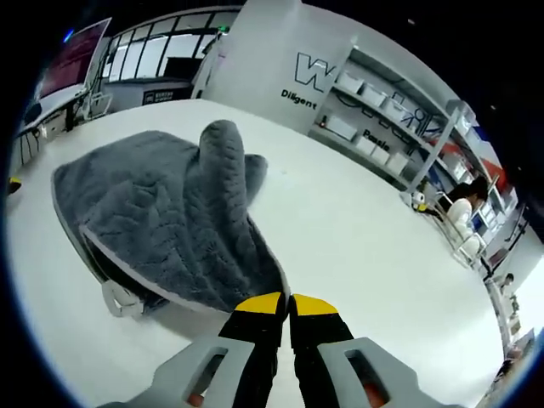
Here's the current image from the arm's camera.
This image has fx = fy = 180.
Range to pixel 340,167?
1: 1073 mm
2: 682 mm
2
What's the range from the camera to pixel 347,85?
1: 837 mm
2: 1595 mm
2
camera to pixel 232,91 distance pls
1: 7045 mm
2: 2092 mm
3: 3839 mm
2
Determine whether pixel 197,334 is positioned at a distance of less than 200 mm from the camera.
1: Yes
2: No
1
I'm wondering how far pixel 184,326 is from pixel 232,91.
1: 1859 mm
2: 2775 mm
3: 4141 mm
4: 1245 mm
2
Can you tell how far pixel 320,107 is from the camera?
1: 1061 mm
2: 2713 mm
3: 1696 mm
4: 4339 mm
3
